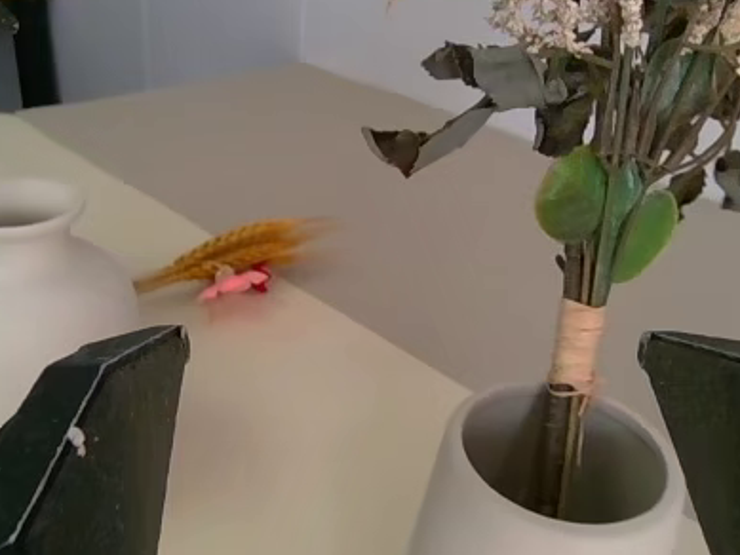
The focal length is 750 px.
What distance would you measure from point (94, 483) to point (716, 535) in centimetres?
7.0

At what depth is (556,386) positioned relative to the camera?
0.207 meters

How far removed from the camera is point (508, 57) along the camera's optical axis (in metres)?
0.170

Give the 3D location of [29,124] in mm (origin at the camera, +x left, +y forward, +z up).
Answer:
(372, 810, 168)

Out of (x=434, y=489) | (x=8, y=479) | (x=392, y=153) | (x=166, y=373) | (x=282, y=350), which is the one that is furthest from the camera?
(x=282, y=350)

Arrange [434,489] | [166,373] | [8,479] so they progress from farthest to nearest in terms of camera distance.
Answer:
1. [434,489]
2. [166,373]
3. [8,479]

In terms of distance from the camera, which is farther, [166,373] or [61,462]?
[166,373]

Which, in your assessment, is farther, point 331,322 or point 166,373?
point 331,322

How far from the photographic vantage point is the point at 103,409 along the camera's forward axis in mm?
72

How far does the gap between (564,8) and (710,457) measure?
115mm

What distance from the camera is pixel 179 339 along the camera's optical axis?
0.104m

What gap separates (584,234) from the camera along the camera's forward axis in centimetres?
19.4

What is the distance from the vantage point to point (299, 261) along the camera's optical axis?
1.829ft

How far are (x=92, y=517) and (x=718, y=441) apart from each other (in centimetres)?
6.8

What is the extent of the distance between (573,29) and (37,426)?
147mm

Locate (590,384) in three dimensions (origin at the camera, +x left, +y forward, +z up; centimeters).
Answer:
(-6.0, 20.6, -2.9)

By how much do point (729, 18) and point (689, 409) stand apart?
118 mm

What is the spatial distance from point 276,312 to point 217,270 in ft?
0.155

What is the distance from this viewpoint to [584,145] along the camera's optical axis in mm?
185

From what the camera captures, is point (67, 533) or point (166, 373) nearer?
point (67, 533)

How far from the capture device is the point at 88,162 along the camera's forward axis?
0.714 metres

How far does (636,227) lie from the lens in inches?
7.65

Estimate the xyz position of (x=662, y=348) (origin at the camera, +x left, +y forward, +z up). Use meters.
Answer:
(-0.039, 0.101, -0.010)
